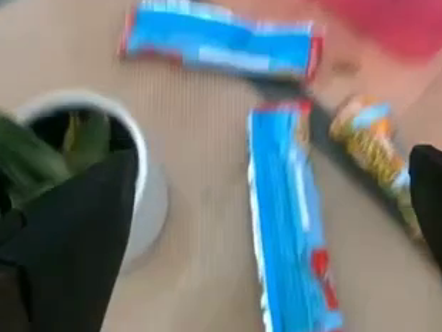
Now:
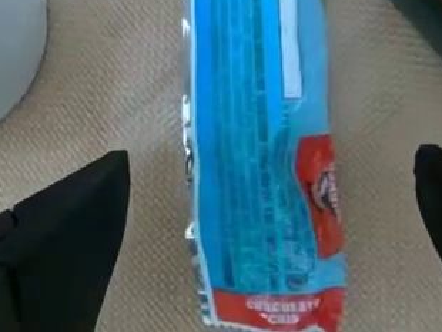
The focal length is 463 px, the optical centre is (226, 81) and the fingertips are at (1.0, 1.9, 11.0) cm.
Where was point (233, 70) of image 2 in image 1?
[278, 220]
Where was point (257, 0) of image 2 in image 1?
[286, 184]
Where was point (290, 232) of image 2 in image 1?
[312, 299]
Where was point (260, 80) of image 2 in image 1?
[291, 224]
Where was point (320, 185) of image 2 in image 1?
[324, 274]
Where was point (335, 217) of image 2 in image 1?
[333, 291]
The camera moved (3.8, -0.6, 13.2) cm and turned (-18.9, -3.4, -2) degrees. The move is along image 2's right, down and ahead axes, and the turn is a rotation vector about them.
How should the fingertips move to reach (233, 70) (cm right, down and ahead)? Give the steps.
Same point in image 1: (278, 220)
Lens distortion: small
Corrected for the turn = (278, 220) rotated by (18.9, 3.4, 2) degrees = (301, 66)
Disparity in x = 301 - 233 = 68 px
Pixels from centre = 301 - 226 = 75 px
Depth = (focal length · move right - pixels from centre · move ahead) / disparity = (463 · 3.8 - 75 · 13.2) / 68 = (1759.4 - 990) / 68 = 769.4 / 68 = 11.3 cm
Right of the camera = (x - centre x) · depth / focal length = (233 - 226) · 11.3 / 463 = 0.2 cm
Down from the camera = (y - centre y) · depth / focal length = (70 - 81) · 11.3 / 463 = -0.3 cm
Offset = (right, down, depth) - fingertips = (0.2, -0.3, 11.3) - (1.0, 1.9, 11.0) = (-0.8, -2.2, 0.3) cm
Between the fingers? no
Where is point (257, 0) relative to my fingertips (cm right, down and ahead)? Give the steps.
Same point in image 1: (286, 184)
Lens distortion: small
Corrected for the turn = (286, 184) rotated by (18.9, 3.4, 2) degrees = (312, 32)
Disparity in x = 312 - 257 = 55 px
Pixels from centre = 312 - 226 = 86 px
Depth = (focal length · move right - pixels from centre · move ahead) / disparity = (463 · 3.8 - 86 · 13.2) / 55 = (1759.4 - 1135.2) / 55 = 624.2 / 55 = 11.3 cm
Right of the camera = (x - centre x) · depth / focal length = (257 - 226) · 11.3 / 463 = 0.8 cm
Down from the camera = (y - centre y) · depth / focal length = (0 - 81) · 11.3 / 463 = -2.0 cm
Offset = (right, down, depth) - fingertips = (0.8, -2.0, 11.3) - (1.0, 1.9, 11.0) = (-0.2, -3.9, 0.3) cm
Between the fingers? no
